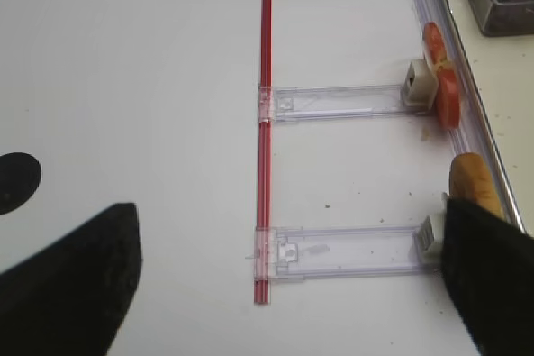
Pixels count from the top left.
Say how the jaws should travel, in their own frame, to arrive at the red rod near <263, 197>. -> 20 millimetres left, 111 millimetres down, 209 millimetres forward.
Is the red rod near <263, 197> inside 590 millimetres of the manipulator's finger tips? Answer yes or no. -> Yes.
